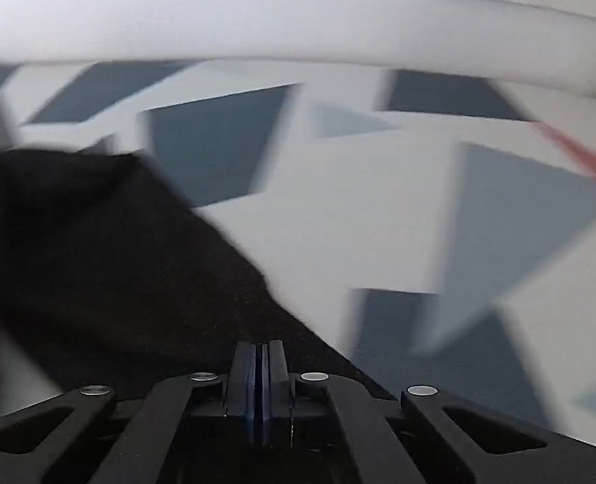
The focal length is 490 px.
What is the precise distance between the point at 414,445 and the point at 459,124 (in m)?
0.265

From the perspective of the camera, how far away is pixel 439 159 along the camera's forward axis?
0.908 ft

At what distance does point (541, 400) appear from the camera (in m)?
0.163

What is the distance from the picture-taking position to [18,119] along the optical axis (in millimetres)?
348

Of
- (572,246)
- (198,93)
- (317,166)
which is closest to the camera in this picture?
(572,246)

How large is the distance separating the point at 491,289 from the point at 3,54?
52.2 centimetres

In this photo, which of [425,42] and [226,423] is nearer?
[226,423]

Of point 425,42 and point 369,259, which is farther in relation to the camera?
point 425,42

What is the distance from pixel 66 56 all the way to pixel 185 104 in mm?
199

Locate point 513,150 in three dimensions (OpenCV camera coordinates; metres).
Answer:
(0.134, -0.056, 0.283)

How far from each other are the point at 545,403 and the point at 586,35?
11.91 inches

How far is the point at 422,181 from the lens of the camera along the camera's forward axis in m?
0.262

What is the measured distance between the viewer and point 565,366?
17.2 cm

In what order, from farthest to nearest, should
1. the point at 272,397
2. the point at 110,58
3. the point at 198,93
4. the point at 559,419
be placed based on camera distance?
the point at 110,58 > the point at 198,93 > the point at 559,419 > the point at 272,397

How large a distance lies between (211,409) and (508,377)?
127 mm

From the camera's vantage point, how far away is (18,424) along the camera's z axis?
70mm

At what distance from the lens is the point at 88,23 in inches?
16.11

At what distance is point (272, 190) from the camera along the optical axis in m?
0.262

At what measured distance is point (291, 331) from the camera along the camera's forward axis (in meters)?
0.184

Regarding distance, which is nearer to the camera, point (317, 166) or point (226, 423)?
point (226, 423)

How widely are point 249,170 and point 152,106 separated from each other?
116 mm

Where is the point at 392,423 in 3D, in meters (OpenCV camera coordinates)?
(0.018, 0.033, 0.085)

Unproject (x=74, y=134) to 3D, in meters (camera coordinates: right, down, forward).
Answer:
(-0.156, -0.076, 0.319)
